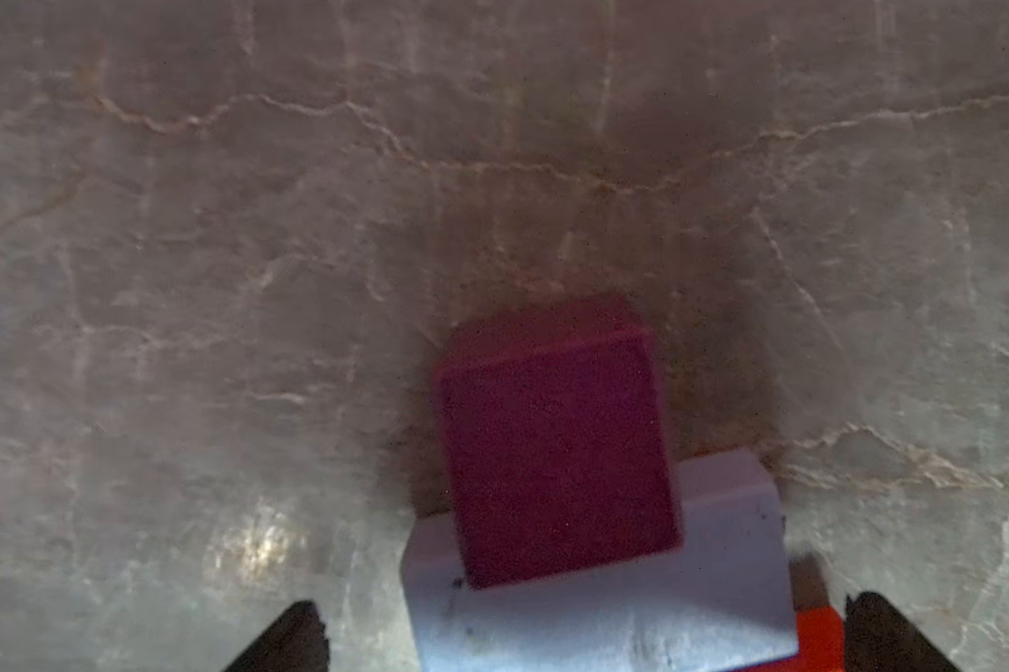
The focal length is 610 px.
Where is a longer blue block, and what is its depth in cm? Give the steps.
Pixel: (559, 642)
Endpoints: (413, 633), (784, 550)
Size in pixels = √((784 - 413)² + (633 - 550)²) = 380 px
True size ≈ 5.9 cm
Depth = focal length · true size / size in pixels = 610 · 5.9 / 380 = 9.5 cm
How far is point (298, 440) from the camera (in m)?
0.104
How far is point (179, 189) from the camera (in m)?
0.098
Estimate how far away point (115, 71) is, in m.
0.095
